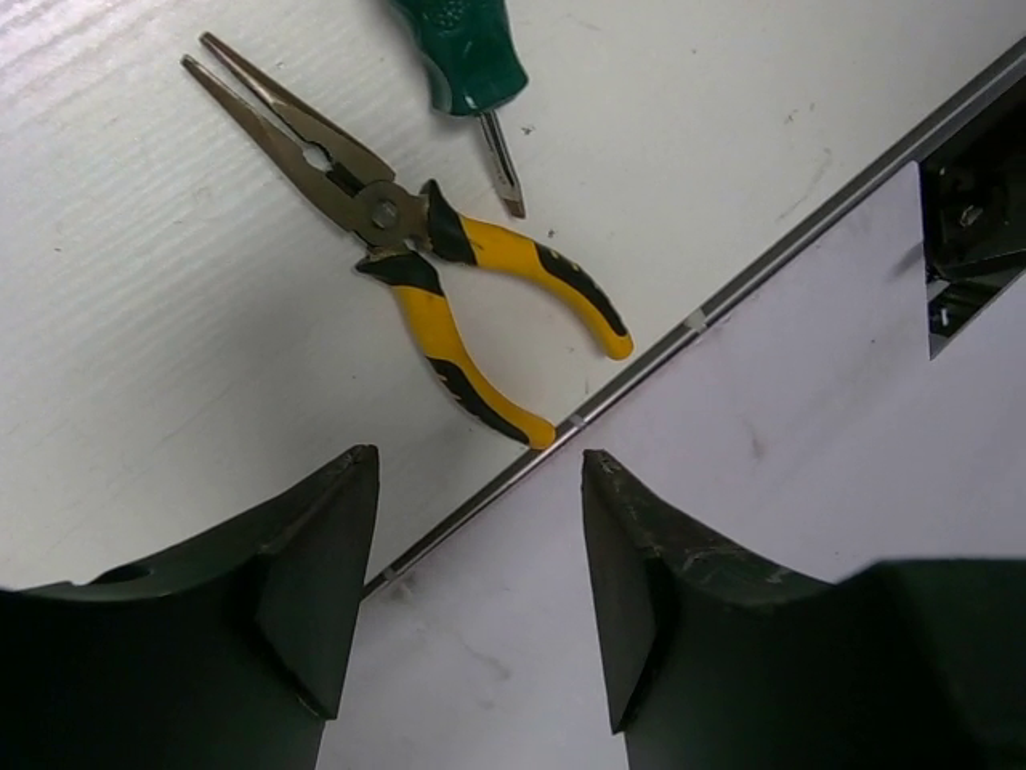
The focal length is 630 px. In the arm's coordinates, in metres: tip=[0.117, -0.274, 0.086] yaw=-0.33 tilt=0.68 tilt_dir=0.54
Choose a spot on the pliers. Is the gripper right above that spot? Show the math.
Pliers: pixel (358, 193)
Spot straight below the gripper: (385, 367)
Offset right in the image ≈ -0.007 m
Offset up in the image ≈ 0.057 m
Image right, in the arm's axes = (cos(yaw), sin(yaw)) = (cos(-0.33), sin(-0.33)) = (0.946, -0.324)
Image up, in the arm's axes = (-sin(yaw), cos(yaw)) = (0.324, 0.946)
Move = offset right × image right + offset up × image up = -0.007 × (0.946, -0.324) + 0.057 × (0.324, 0.946) = (0.012, 0.056) m
Target = tip + move = (0.117, -0.274) + (0.012, 0.056) = (0.129, -0.218) m
Length of the move = √(0.012² + 0.056²) = 0.057 m
Lined up (within 0.02 m)? 0.057 ≥ 0.02, so no
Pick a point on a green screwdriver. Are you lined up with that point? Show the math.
Green screwdriver: pixel (475, 71)
Spot straight below the gripper: (385, 367)
Offset right in the image ≈ 0.023 m
Offset up in the image ≈ 0.087 m
Image right, in the arm's axes = (cos(yaw), sin(yaw)) = (cos(-0.33), sin(-0.33)) = (0.946, -0.324)
Image up, in the arm's axes = (-sin(yaw), cos(yaw)) = (0.324, 0.946)
Move = offset right × image right + offset up × image up = 0.023 × (0.946, -0.324) + 0.087 × (0.324, 0.946) = (0.050, 0.075) m
Target = tip + move = (0.117, -0.274) + (0.050, 0.075) = (0.167, -0.199) m
Length of the move = √(0.050² + 0.075²) = 0.090 m
Lined up (within 0.02 m)? 0.090 ≥ 0.02, so no
